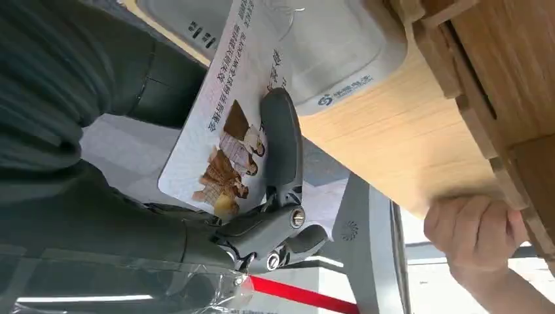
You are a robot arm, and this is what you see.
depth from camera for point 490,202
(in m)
Maybe 0.326 m.
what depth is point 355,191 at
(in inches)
52.1 in.
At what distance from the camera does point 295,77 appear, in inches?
About 6.4 in.
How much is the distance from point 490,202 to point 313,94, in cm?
It comes to 28.6 cm.
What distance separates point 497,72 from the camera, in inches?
Point 497,72 sits about 4.6 in away.
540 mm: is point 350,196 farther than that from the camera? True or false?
True.
